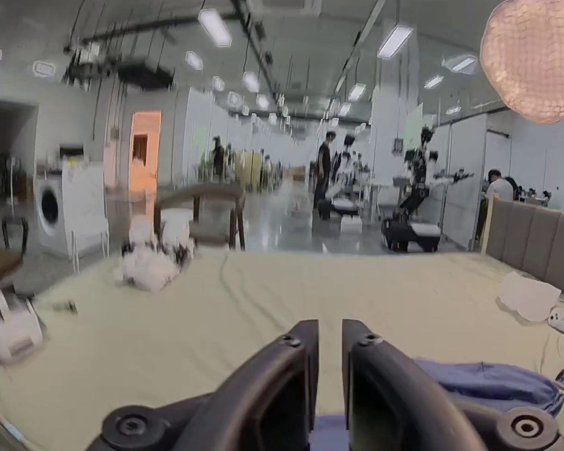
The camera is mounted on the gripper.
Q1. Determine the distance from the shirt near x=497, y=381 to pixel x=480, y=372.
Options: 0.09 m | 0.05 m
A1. 0.05 m

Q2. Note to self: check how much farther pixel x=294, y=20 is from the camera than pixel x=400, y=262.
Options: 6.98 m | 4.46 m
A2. 4.46 m

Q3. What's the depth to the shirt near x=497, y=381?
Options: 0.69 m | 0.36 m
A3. 0.36 m

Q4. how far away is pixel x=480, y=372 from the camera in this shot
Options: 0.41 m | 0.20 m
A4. 0.41 m

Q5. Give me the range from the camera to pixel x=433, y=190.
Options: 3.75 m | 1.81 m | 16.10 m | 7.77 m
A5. 3.75 m

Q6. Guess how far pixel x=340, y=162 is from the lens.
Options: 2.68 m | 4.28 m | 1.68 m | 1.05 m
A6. 4.28 m

